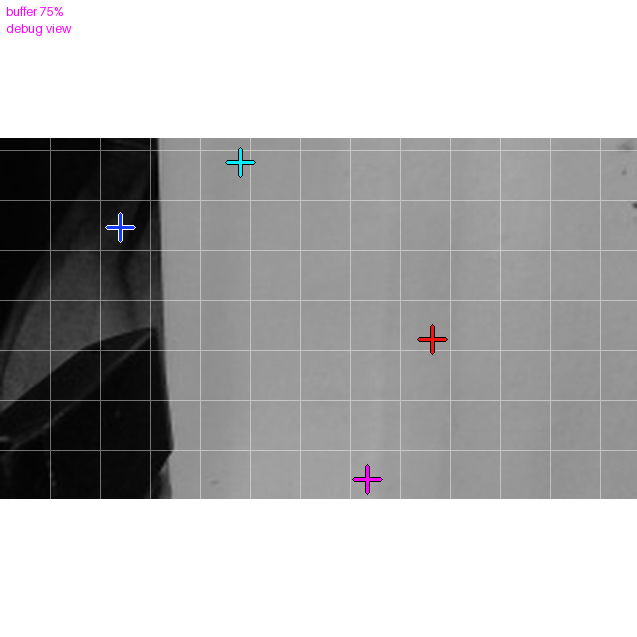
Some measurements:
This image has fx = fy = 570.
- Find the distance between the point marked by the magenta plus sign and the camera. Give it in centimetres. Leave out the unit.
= 22.8
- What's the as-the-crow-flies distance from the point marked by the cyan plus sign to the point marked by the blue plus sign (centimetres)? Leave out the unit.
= 15.8
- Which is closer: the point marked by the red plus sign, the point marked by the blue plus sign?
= point marked by the red plus sign
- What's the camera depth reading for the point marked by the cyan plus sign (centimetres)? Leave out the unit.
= 22.9
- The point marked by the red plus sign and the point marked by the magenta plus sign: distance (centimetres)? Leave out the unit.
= 6.3
